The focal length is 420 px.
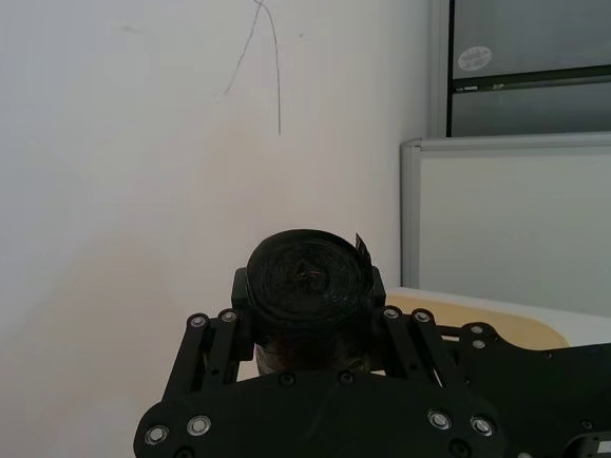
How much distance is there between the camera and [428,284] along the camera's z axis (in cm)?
94.5

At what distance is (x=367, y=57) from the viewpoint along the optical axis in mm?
626

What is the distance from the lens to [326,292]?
153 millimetres

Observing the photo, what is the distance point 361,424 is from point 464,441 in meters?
0.025

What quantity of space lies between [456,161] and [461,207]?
9.5cm

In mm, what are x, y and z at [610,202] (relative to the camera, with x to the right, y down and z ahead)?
(558, -49, 768)

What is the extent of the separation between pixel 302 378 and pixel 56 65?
18.7 cm

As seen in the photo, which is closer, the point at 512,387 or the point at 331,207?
the point at 512,387

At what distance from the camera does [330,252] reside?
0.162 m

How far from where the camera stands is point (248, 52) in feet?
1.128

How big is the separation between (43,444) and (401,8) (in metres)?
0.841

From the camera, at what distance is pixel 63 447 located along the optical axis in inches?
8.35

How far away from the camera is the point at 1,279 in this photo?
0.180 meters

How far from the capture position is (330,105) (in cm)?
51.1

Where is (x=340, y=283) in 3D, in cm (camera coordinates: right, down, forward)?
(1.3, 2.0, 15.5)

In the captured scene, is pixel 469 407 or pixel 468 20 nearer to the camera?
pixel 469 407

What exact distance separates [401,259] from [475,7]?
0.630 m

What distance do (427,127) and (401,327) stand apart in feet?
3.481

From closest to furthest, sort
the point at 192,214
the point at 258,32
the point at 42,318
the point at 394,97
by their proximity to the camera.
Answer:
1. the point at 42,318
2. the point at 192,214
3. the point at 258,32
4. the point at 394,97

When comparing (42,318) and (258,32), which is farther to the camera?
(258,32)

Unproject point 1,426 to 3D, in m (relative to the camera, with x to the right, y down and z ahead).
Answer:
(-0.140, 0.091, 0.183)

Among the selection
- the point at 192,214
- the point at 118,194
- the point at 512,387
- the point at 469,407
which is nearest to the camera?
the point at 469,407

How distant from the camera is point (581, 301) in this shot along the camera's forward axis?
83.3 cm
